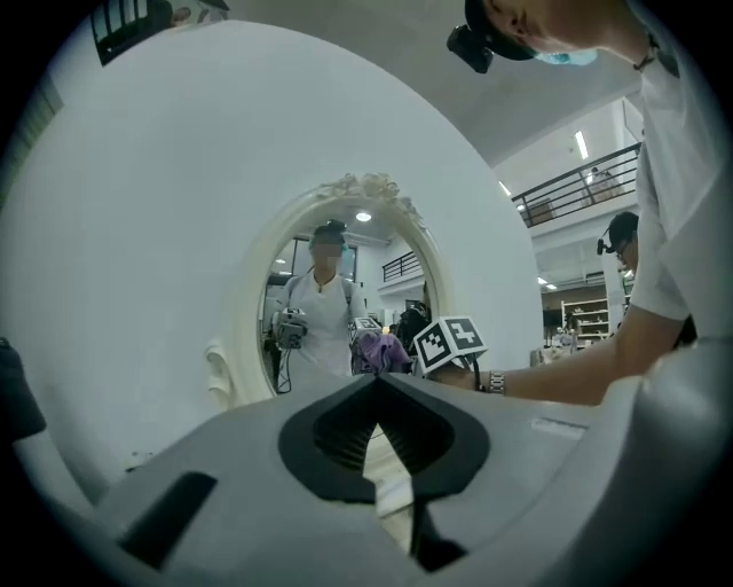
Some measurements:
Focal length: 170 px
### Find the cloth and give the pixel.
(380, 352)

### Estimate how far from the lens the spot at pixel (424, 190) is. (in meters)
The depth is 0.517 m.

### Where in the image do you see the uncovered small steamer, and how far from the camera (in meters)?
The camera can't see the uncovered small steamer from here.

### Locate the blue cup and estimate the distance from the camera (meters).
I'd need a view that shows the blue cup, and this one doesn't.

